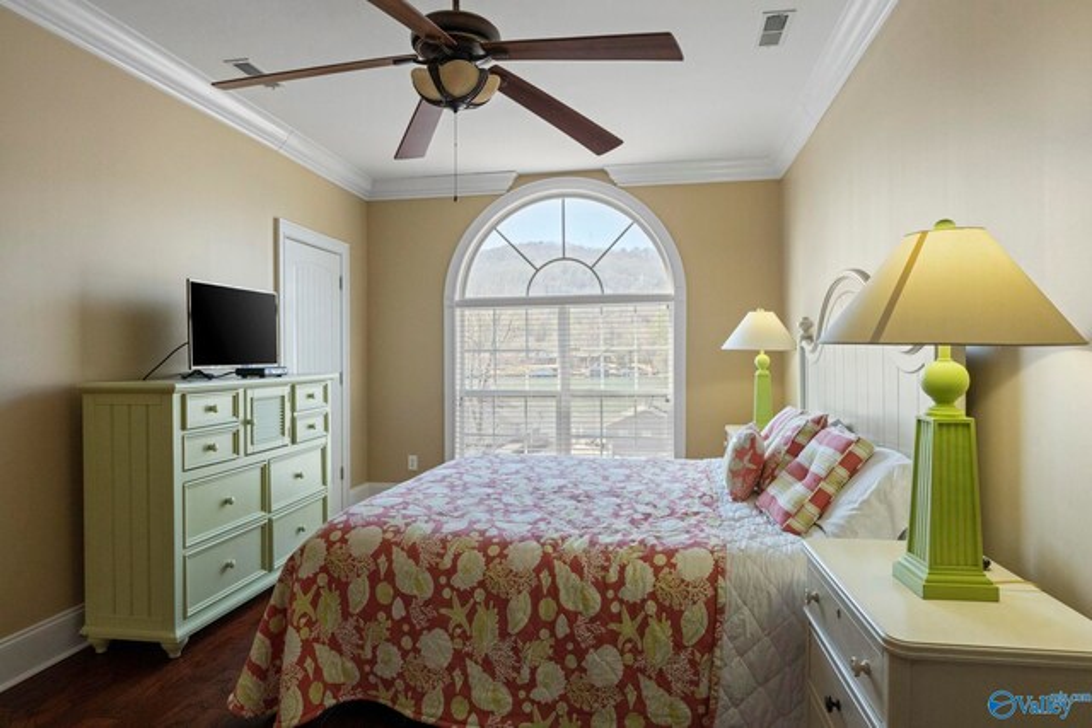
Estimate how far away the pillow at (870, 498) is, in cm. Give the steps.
Edge pixels: (818, 521), (908, 521)
Actual size: about 26.8 cm
Size in pixels = 908 - 818 = 90 px
Focal length: about 580 px
Distance = focal length * actual size / size in pixels = 580 * 26.8 / 90 = 172.7 cm
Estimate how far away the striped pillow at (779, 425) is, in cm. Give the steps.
Edge pixels: (762, 441), (800, 408)
Actual size: about 23.9 cm
Size in pixels = sqrt((800 - 762)^2 + (441 - 408)^2) = 50 px
Distance = focal length * actual size / size in pixels = 580 * 23.9 / 50 = 277.2 cm
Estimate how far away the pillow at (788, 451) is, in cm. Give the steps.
Edge pixels: (825, 414), (757, 485)
Actual size: about 39.6 cm
Size in pixels = sqrt((825 - 757)^2 + (485 - 414)^2) = 98 px
Distance = focal length * actual size / size in pixels = 580 * 39.6 / 98 = 234.4 cm
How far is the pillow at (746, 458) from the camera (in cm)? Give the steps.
Edge pixels: (743, 425), (743, 501)
Actual size: about 30.2 cm
Size in pixels = 501 - 425 = 76 px
Distance = focal length * actual size / size in pixels = 580 * 30.2 / 76 = 230.5 cm
